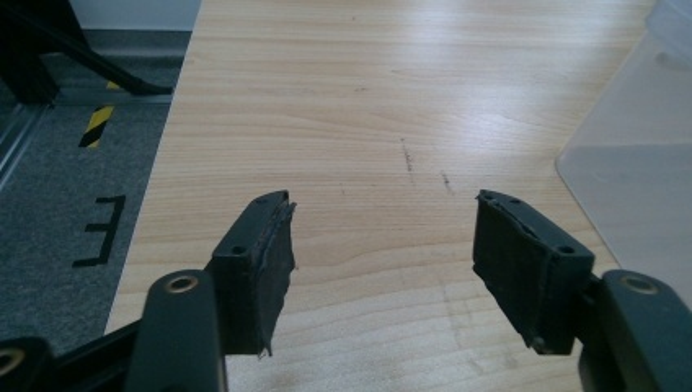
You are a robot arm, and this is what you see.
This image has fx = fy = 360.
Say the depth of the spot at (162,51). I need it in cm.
131.7 centimetres.
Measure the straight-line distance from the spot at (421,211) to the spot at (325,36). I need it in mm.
197 millimetres.
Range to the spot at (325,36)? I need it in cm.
31.2 centimetres.
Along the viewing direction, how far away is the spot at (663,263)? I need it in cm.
16.9 centimetres.
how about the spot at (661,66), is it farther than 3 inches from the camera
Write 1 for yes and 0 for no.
1
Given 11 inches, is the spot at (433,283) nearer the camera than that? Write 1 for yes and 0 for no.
1
